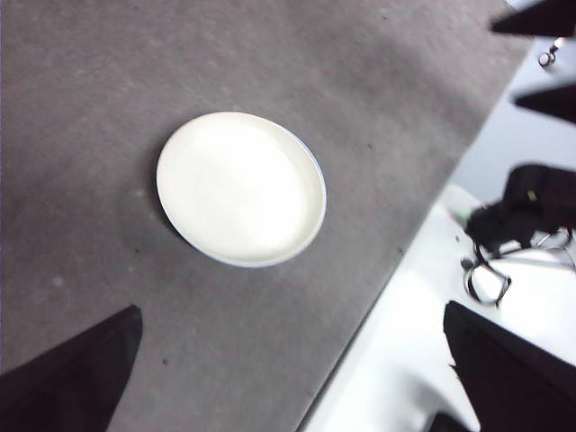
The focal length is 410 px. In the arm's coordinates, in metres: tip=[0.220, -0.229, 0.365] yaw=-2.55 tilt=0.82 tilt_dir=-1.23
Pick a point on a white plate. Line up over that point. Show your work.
White plate: pixel (240, 189)
Spot straight below the gripper: (214, 378)
Error right in the picture ≈ 0.015 m
Error up in the picture ≈ 0.218 m
Picture right, in the arm's axes = (cos(yaw), sin(yaw)) = (cos(-2.55), sin(-2.55)) = (-0.830, -0.558)
Picture up, in the arm's axes = (-sin(yaw), cos(yaw)) = (0.558, -0.830)
Move = error right · picture right + error up · picture up = 0.015 · (-0.830, -0.558) + 0.218 · (0.558, -0.830) = (0.109, -0.189) m
Goal = tip + move = (0.220, -0.229) + (0.109, -0.189) = (0.329, -0.418) m
Length of the move = √(0.109² + (-0.189)²) = 0.218 m
Lined up before moving (within 0.02 m)? 0.218 ≥ 0.02, so no
